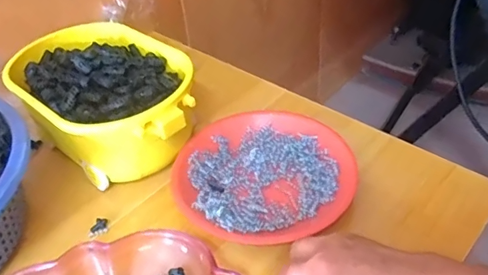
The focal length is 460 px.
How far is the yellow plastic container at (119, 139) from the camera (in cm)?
55.5
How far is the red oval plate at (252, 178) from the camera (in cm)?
51.8
